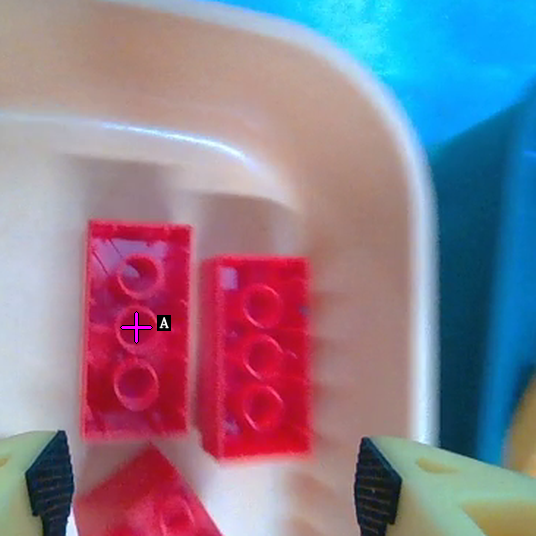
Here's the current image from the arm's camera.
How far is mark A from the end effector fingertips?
81 mm
